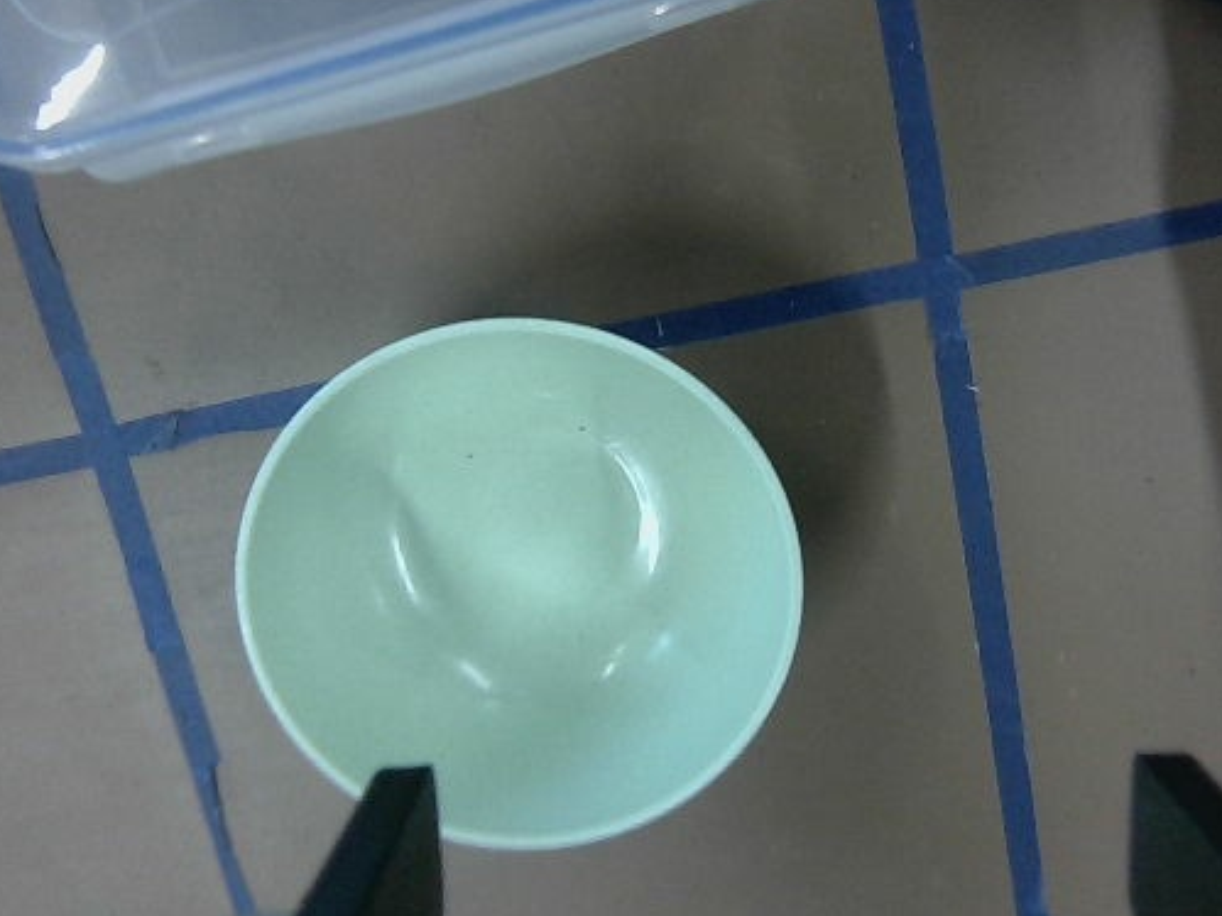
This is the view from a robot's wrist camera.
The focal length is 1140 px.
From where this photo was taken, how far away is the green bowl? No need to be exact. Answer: About 0.33 m.
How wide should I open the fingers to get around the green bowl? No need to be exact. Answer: About 0.13 m.
